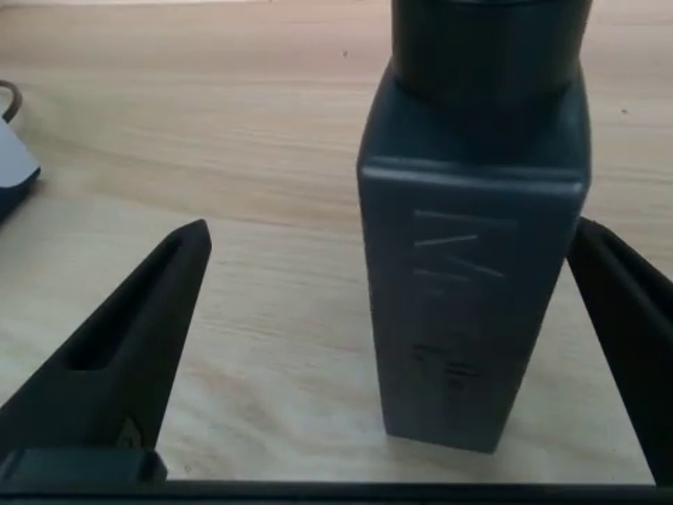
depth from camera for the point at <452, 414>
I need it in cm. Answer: around 12.1cm
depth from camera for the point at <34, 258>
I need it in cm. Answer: around 21.7cm
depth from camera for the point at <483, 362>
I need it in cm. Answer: around 9.8cm
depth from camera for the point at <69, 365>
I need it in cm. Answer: around 7.6cm
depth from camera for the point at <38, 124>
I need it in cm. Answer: around 31.5cm
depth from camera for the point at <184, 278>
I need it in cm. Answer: around 10.2cm
